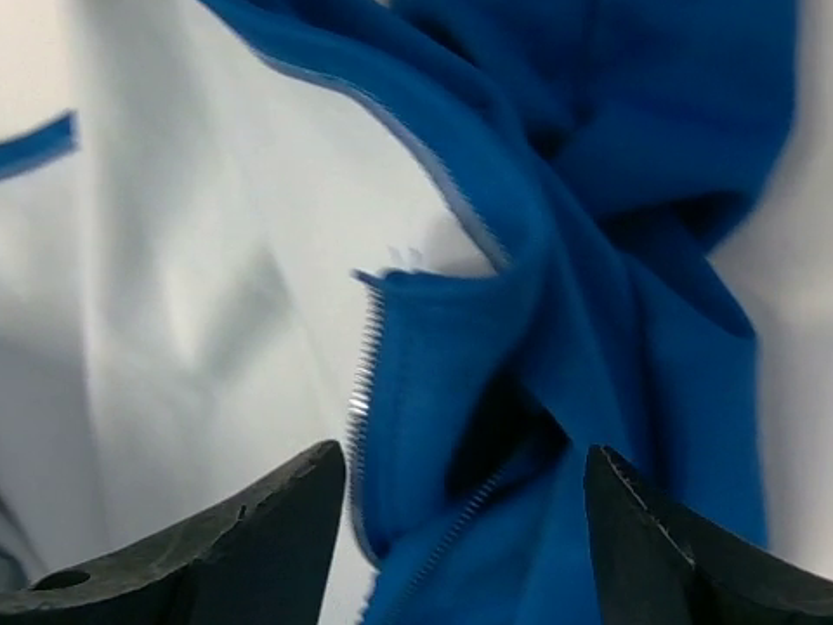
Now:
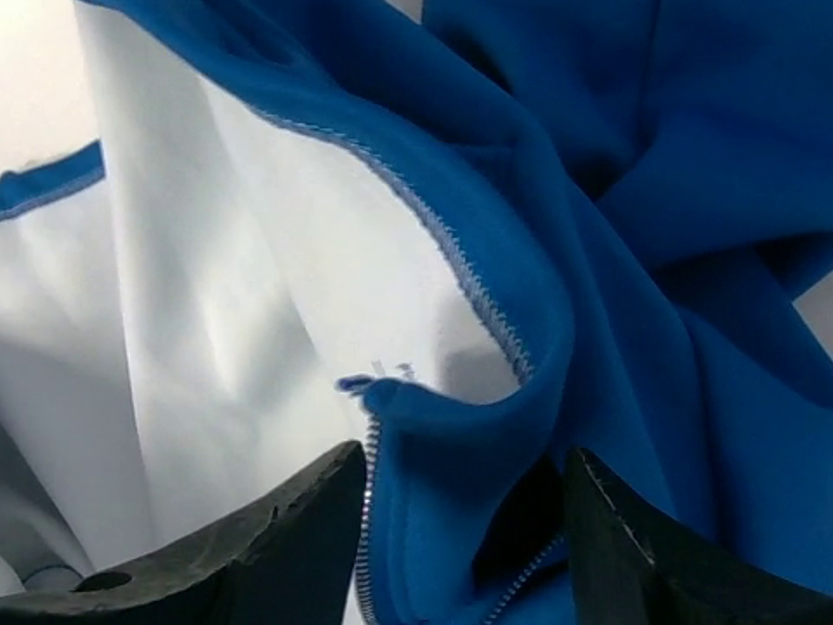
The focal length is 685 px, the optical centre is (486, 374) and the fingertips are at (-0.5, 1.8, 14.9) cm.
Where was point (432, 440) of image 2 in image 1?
[426, 329]
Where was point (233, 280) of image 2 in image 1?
[198, 250]
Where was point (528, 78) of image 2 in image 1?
[490, 59]
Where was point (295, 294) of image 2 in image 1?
[275, 246]
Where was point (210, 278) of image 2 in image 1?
[174, 250]
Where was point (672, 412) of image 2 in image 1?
[617, 337]
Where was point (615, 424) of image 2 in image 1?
[573, 352]
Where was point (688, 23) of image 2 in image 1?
[618, 23]
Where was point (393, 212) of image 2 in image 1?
[392, 151]
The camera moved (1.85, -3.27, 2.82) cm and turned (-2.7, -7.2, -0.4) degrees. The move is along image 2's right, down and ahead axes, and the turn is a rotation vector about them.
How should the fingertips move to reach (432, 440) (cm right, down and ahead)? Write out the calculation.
In image 1: (426, 329)
Lens distortion: small
Without the rotation = (426, 329) rotated by (2.7, 7.2, 0.4) degrees = (513, 296)
Shift in y = 296 - 440 = -144 px
Pixels from centre = 296 - 374 = -78 px
Depth = (focal length * move down - pixels from centre * move ahead) / shift = (685 * (-3.27) - (-78) * 2.82) / (-144) = (-2239.95 - (-219.96)) / (-144) = -2019.99 / (-144) = 14.0 cm
Right of the camera = (x - centre x) * depth / focal length = (432 - 486) * 14.0 / 685 = -1.1 cm
Down from the camera = (y - centre y) * depth / focal length = (440 - 374) * 14.0 / 685 = 1.3 cm
From the fingertips = (right, down, depth) - fingertips = (-1.1, 1.3, 14.0) - (-0.5, 1.8, 14.9) = (-0.6, -0.5, -0.9) cm
Would closing now pinch that exact spot? maybe
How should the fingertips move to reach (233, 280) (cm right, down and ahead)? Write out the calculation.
In image 1: (198, 250)
Lens distortion: small
Without the rotation = (198, 250) rotated by (2.7, 7.2, 0.4) degrees = (293, 221)
Shift in x = 293 - 233 = 60 px
Pixels from centre = 293 - 486 = -193 px
Depth = (focal length * move right - pixels from centre * move ahead) / shift = (685 * 1.85 - (-193) * 2.82) / 60 = (1267.25 - (-544.26)) / 60 = 1811.51 / 60 = 30.2 cm
Right of the camera = (x - centre x) * depth / focal length = (233 - 486) * 30.2 / 685 = -11.2 cm
Down from the camera = (y - centre y) * depth / focal length = (280 - 374) * 30.2 / 685 = -4.1 cm
From the fingertips = (right, down, depth) - fingertips = (-11.2, -4.1, 30.2) - (-0.5, 1.8, 14.9) = (-10.7, -5.9, 15.3) cm
Would closing now pinch that exact spot? no
